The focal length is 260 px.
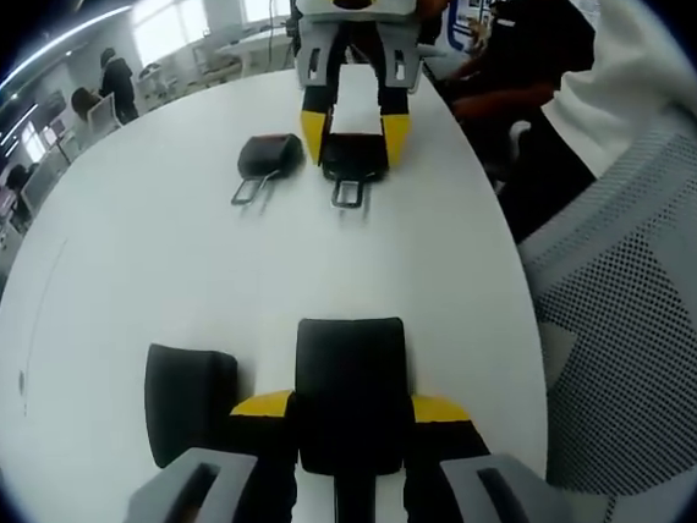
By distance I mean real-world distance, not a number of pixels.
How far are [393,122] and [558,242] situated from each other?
0.504 feet

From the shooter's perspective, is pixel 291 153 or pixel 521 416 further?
pixel 291 153

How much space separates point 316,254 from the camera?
6.86 inches

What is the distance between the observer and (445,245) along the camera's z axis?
6.91 inches

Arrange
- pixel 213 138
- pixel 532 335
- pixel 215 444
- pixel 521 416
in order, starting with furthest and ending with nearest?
pixel 213 138 > pixel 532 335 > pixel 521 416 > pixel 215 444

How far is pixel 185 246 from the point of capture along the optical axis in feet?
0.60

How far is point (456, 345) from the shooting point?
0.452ft

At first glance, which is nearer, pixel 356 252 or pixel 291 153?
pixel 356 252

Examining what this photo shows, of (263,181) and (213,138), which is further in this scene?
(213,138)

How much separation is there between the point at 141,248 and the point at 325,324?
0.20 meters

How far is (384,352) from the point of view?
0.343 feet

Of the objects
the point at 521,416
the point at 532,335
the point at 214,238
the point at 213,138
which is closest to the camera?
the point at 521,416

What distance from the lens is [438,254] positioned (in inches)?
6.75

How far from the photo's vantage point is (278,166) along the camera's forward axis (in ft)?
0.67

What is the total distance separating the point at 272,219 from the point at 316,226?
0.04 meters

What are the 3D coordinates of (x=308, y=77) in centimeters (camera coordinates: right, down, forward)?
(-3.1, -14.7, 16.6)

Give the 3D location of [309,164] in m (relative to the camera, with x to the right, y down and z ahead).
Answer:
(-0.036, -0.091, 0.228)

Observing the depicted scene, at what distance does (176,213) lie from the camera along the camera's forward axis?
20.6 cm

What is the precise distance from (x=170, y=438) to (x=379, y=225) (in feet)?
0.62

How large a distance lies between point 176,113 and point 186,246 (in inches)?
16.06

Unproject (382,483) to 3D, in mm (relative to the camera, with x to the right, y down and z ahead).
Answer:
(18, 115, 97)

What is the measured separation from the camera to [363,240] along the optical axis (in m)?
0.18

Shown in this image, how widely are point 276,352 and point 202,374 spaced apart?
0.155ft
